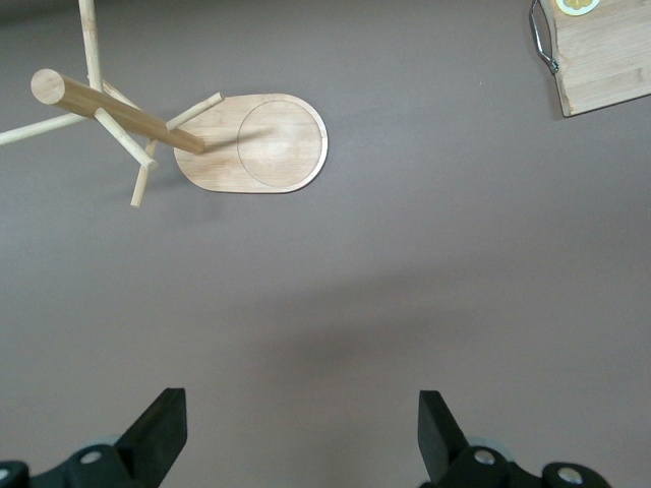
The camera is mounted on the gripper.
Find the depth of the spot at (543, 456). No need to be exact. 595 mm
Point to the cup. not in view
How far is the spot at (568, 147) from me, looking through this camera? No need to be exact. 540 mm
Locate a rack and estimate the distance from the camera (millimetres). (255, 145), 552 mm
